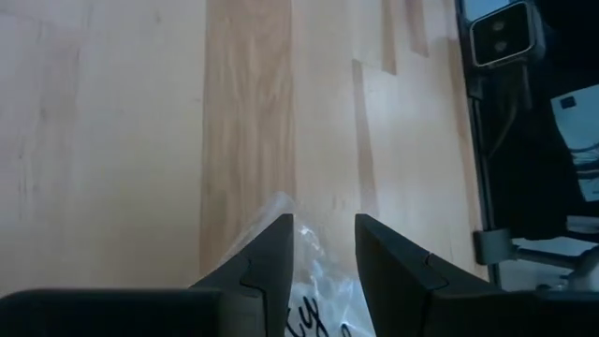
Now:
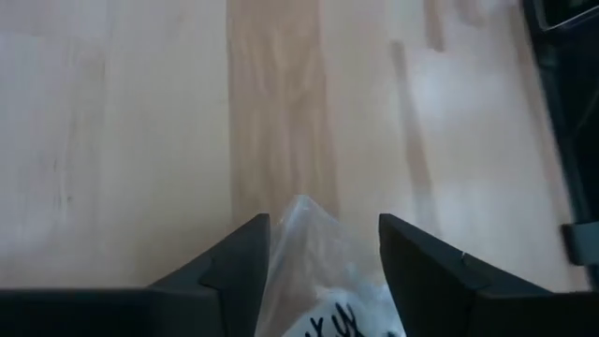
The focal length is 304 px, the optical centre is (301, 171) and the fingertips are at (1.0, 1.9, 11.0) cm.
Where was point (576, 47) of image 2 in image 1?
[496, 82]
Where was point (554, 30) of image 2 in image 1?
[482, 67]
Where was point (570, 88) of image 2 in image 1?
[490, 117]
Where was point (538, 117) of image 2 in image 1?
[464, 138]
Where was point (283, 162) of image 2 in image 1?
[250, 161]
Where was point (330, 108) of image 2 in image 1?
[296, 114]
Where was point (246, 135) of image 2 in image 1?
[218, 134]
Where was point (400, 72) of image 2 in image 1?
[357, 87]
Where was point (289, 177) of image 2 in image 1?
[255, 175]
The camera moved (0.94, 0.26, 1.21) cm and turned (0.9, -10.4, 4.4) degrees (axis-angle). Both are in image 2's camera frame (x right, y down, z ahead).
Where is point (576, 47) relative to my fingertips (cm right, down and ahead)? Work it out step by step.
In image 1: (496, 82)
Lens distortion: small
With the camera's turn undone = (496, 82) rotated by (-0.9, 10.4, -4.4) degrees = (575, 55)
Disparity in y = 55 − 47 = 8 px, too small to triangulate
Estimated depth ≈ 21.5 cm
Right of the camera ≈ 19.7 cm
Down from the camera ≈ -8.9 cm
Offset = (right, down, depth) − fingertips = (19.7, -8.9, 21.5) − (1.0, 1.9, 11.0) = (18.7, -10.8, 10.5) cm
Between the fingers? no
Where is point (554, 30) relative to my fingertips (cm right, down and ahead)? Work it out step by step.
In image 1: (482, 67)
Lens distortion: small
With the camera's turn undone = (482, 67) rotated by (-0.9, 10.4, -4.4) degrees = (555, 41)
Disparity in y = 41 − 30 = 11 px
Pixels from centre = 41 − 171 = -130 px
Depth = (focal length × move down − pixels from centre × move ahead) ÷ disparity = (304 × 0.26 − (-130) × 1.21) ÷ 11 = (79.04 − (-157.3)) ÷ 11 = 236.34 ÷ 11 = 21.5 cm
Right of the camera ≈ 18.2 cm
Down from the camera ≈ -10.1 cm
Offset = (right, down, depth) − fingertips = (18.2, -10.1, 21.5) − (1.0, 1.9, 11.0) = (17.2, -12.0, 10.5) cm
Between the fingers? no
